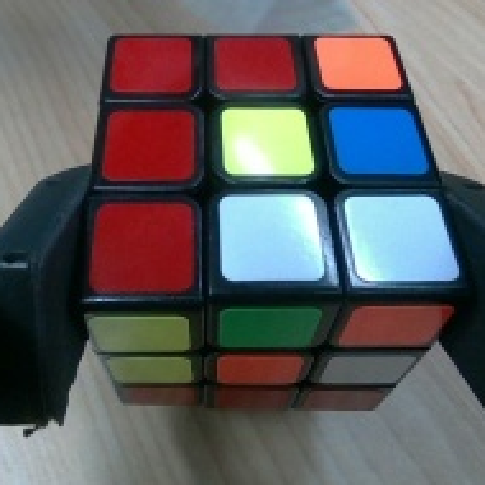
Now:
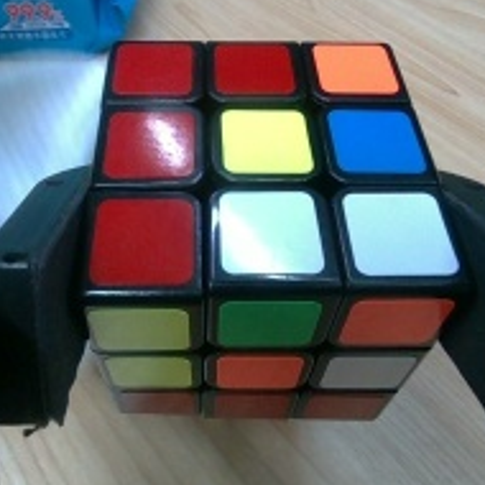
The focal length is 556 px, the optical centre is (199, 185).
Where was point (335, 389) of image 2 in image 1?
on the gripper
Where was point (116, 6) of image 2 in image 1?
out of view
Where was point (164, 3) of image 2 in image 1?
out of view
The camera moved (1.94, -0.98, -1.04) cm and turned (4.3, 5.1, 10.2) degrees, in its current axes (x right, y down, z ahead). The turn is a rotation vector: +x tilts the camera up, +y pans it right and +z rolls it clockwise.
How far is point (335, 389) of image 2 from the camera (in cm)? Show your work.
Match in image 1: it moves with the camera, so can't triangulate
Estimated depth ~ 9.0 cm
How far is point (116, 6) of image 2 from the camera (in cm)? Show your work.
Match in image 1: out of view, so can't triangulate
Estimated depth ~ 25.6 cm
